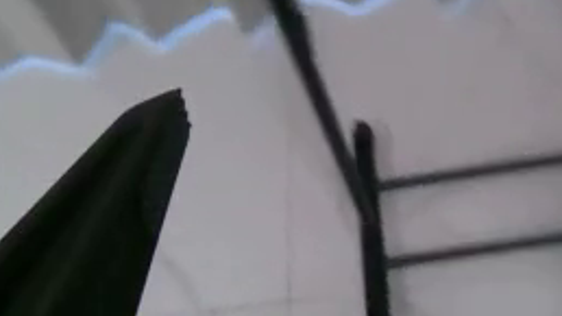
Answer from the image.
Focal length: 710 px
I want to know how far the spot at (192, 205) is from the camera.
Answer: Somewhere near 130 centimeters.
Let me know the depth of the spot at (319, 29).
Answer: It's about 141 centimeters away.
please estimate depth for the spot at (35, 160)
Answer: Somewhere near 142 centimeters.
